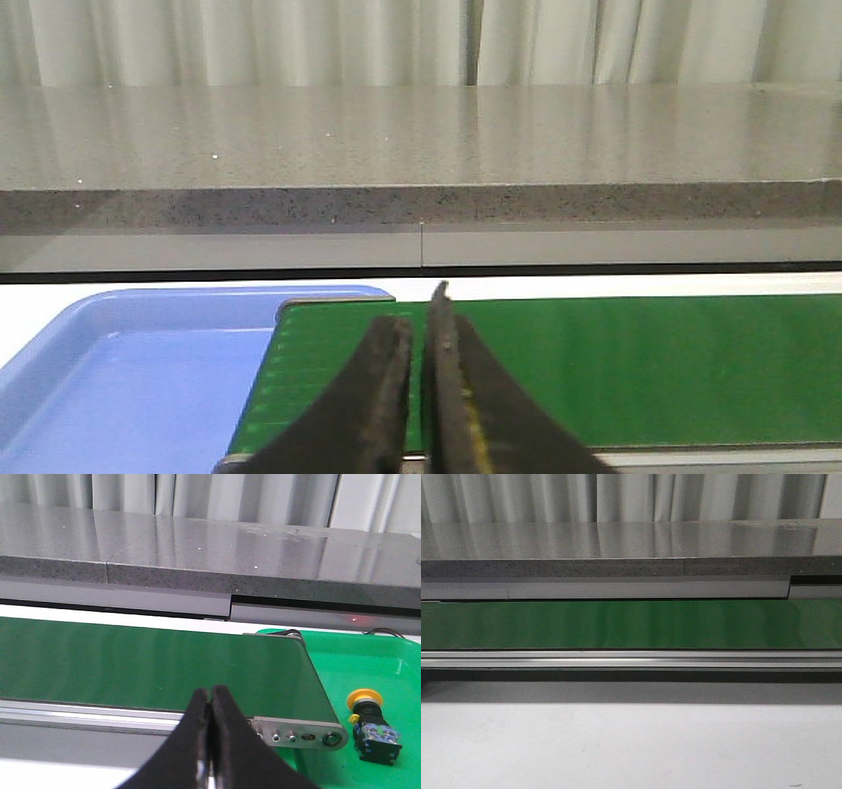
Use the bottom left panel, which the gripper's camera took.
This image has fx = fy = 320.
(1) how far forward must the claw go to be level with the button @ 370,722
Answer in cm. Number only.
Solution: 17.4
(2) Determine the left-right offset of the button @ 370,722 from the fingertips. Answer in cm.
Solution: right by 16.3
